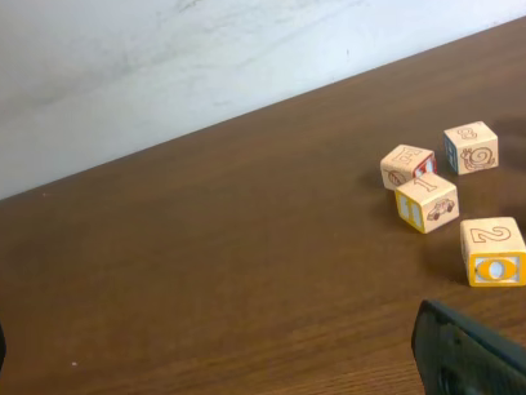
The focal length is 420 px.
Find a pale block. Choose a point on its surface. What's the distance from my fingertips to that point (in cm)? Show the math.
Where the fingertips would meet: pixel (207, 326), depth ≈ 9.5 cm
Pale block: pixel (495, 252), depth ≈ 24.2 cm
Forward = object depth - fingertip depth = 24.2 - 9.5 = 14.7 cm
Right of the fingertips ≈ 16.7 cm
Down from the fingertips ≈ 1.0 cm
Distance = sqrt(forward^2 + right^2 + down^2) = sqrt(14.7^2 + 16.7^2 + 1.0^2) = 22.3 cm
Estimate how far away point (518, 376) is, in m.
0.06
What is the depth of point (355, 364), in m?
0.25
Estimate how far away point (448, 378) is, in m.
0.08
